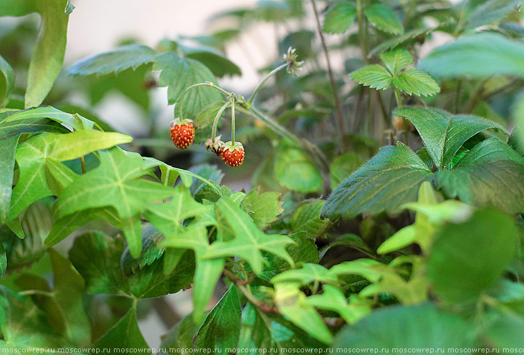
### From this vantage point, how far off is the dark green leaf at [379, 185] in metres? No need to be exact. Digits only.
0.19

### What's the range from the camera to the lobed ivy leaf at [53, 154] in metres? No need to be exact. Digits only.
0.18

